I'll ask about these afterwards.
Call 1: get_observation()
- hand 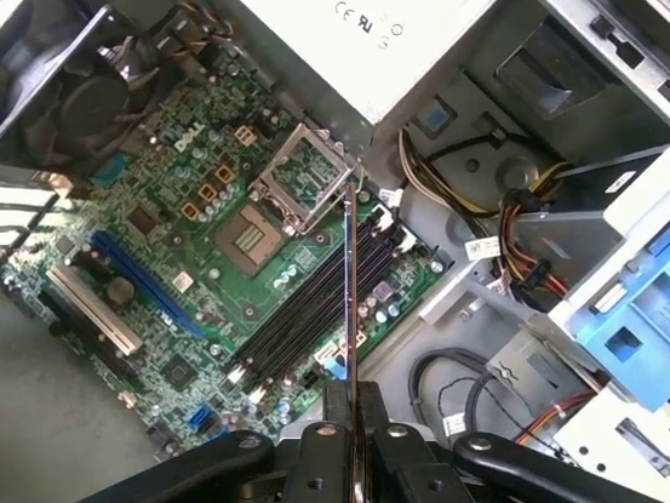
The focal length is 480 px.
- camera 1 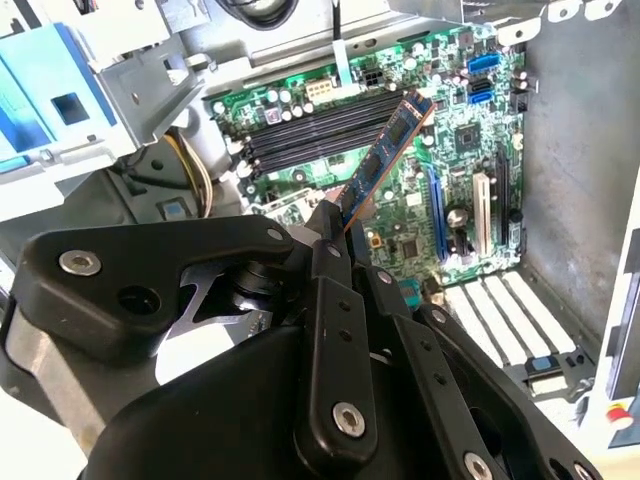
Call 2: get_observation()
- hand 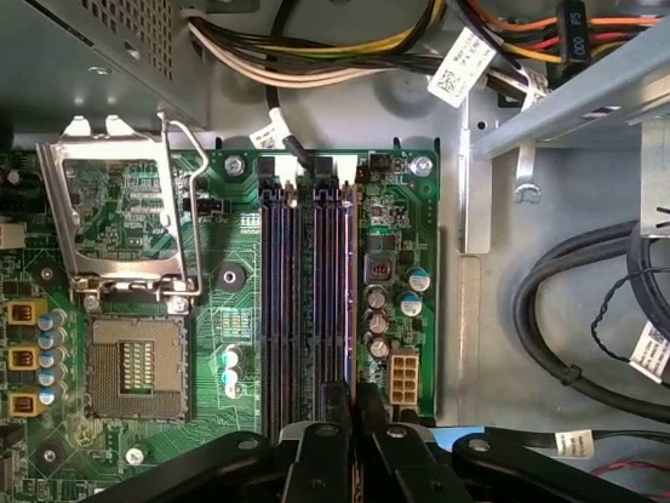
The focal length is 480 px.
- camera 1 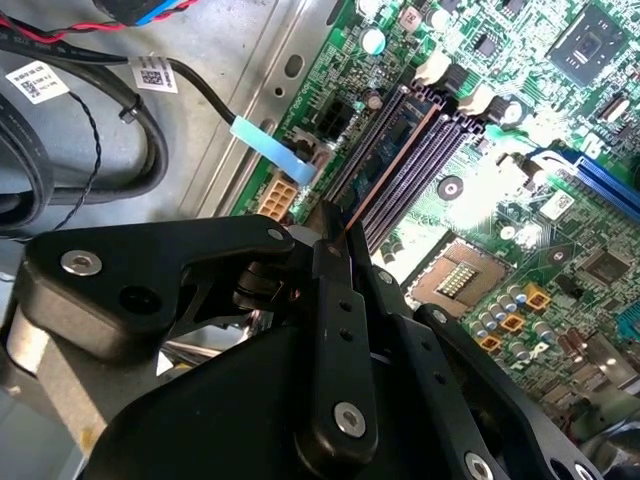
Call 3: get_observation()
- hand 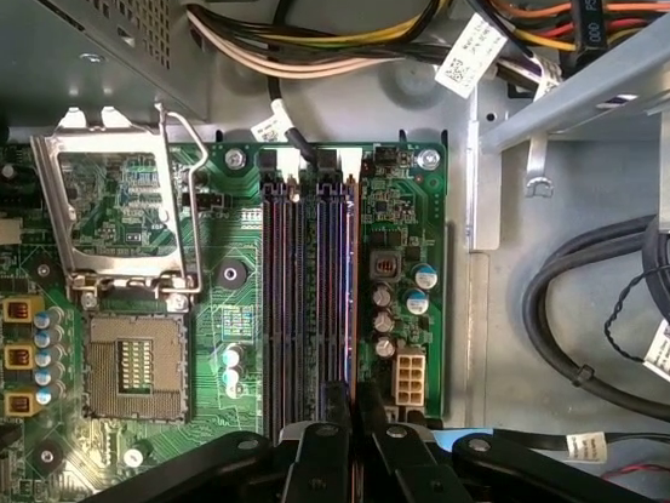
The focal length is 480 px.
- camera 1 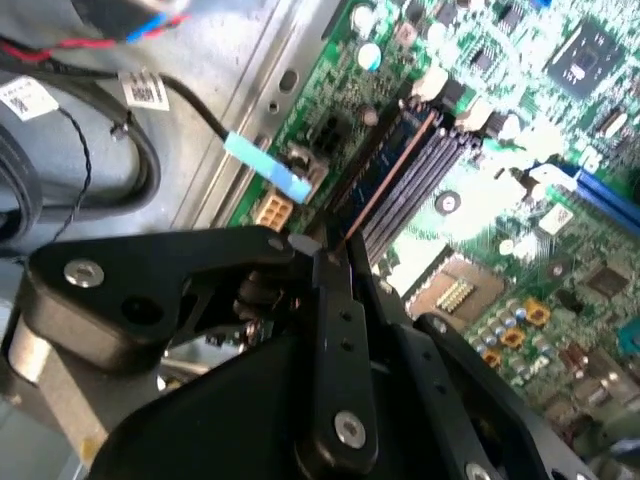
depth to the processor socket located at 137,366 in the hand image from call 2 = 18.9 cm
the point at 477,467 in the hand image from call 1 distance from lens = 10.2 cm
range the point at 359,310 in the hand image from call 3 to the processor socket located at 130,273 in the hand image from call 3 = 8.7 cm
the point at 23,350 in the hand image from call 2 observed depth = 18.3 cm
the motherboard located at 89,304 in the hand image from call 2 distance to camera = 18.7 cm
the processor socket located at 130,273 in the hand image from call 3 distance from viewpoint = 17.7 cm
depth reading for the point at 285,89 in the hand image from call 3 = 18.8 cm
